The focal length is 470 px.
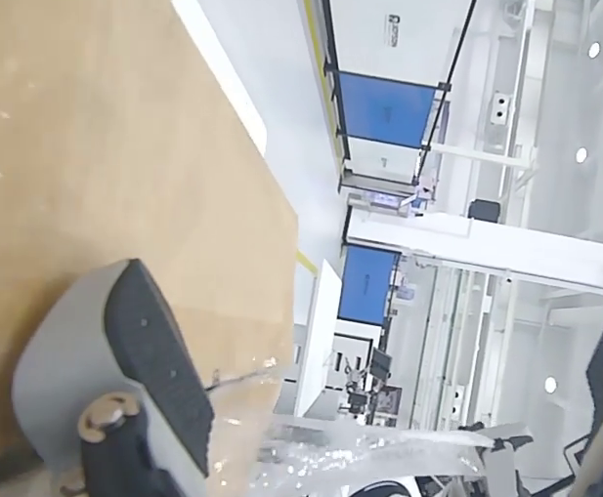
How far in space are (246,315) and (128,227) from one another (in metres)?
0.10

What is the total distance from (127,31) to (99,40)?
0.01 m

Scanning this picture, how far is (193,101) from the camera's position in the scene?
15.7cm

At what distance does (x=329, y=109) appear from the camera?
492.0 centimetres

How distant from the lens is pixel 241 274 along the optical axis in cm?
20.3

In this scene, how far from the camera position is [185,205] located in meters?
0.15

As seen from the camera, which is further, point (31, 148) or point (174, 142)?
point (174, 142)

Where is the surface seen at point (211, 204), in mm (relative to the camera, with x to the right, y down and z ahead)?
(-30, -15, 169)

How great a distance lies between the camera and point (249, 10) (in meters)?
2.39

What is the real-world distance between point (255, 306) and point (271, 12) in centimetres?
282.3

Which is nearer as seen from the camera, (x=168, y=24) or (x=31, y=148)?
(x=31, y=148)

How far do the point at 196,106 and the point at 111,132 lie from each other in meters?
0.05

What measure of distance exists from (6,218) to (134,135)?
1.60 inches

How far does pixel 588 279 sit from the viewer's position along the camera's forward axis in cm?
734.2

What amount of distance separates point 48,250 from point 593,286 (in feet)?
29.12

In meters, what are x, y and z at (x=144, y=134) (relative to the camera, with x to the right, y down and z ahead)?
(-0.040, -0.029, 0.129)

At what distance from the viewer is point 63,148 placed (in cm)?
10.5

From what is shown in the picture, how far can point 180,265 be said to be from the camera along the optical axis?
0.15 meters

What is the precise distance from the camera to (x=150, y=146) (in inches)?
5.12

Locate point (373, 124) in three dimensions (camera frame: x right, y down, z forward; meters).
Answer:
(0.817, -1.397, 5.264)
